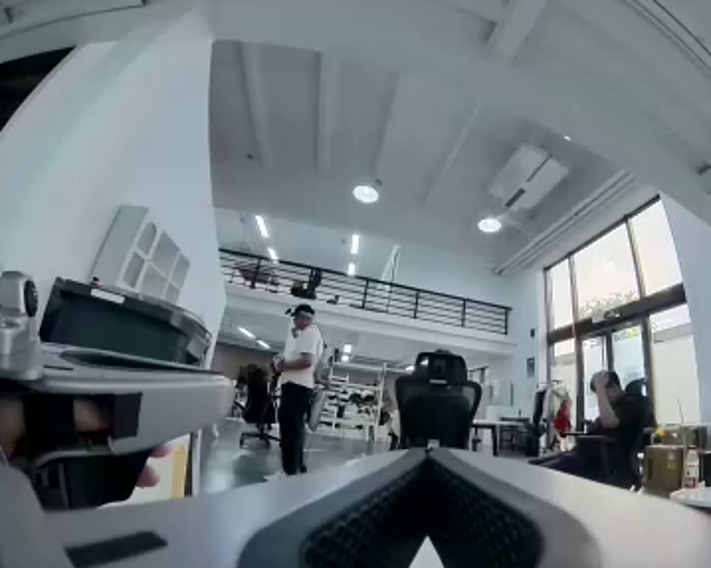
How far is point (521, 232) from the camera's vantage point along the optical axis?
6.386 metres

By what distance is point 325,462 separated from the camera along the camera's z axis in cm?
338.1

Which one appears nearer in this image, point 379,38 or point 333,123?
point 379,38

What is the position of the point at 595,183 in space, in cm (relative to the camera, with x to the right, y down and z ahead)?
(411.0, -189.1, 408.2)

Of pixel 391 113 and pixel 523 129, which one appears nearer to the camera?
pixel 523 129

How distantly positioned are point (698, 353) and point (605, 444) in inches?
107.54

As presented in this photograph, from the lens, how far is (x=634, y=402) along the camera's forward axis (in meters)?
1.308

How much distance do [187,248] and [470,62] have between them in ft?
10.435

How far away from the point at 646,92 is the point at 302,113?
5.860m

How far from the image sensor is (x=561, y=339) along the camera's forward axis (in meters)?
5.104

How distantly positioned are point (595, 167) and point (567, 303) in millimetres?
2814

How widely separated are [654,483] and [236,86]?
883.8cm

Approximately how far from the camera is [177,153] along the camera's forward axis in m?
2.675

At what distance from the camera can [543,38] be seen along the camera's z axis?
110.0 centimetres

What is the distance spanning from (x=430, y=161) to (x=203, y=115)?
4.419 meters

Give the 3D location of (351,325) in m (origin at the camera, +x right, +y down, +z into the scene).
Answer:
(-0.098, 0.894, 6.479)

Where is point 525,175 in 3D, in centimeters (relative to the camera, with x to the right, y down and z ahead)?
(302.2, -206.5, 473.6)

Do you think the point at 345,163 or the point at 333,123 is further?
the point at 345,163

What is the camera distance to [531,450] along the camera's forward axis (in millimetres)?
4680

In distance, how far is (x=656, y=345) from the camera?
2940 mm

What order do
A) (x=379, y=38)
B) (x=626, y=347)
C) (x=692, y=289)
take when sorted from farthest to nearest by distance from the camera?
(x=626, y=347), (x=692, y=289), (x=379, y=38)

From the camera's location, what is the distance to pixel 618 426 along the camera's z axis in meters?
1.274

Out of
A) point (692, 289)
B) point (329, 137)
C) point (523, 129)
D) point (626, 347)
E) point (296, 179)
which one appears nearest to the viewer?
point (692, 289)
